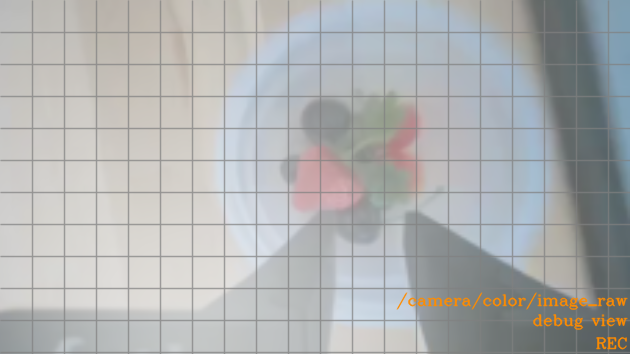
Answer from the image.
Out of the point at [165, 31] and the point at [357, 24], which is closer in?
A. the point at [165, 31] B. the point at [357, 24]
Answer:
B
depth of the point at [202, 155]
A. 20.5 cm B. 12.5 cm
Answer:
A
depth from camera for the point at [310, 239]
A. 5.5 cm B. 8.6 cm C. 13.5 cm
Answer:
B
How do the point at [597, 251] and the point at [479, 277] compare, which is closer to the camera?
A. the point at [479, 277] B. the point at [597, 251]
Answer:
A
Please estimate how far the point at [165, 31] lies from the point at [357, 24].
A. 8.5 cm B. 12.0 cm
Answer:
B
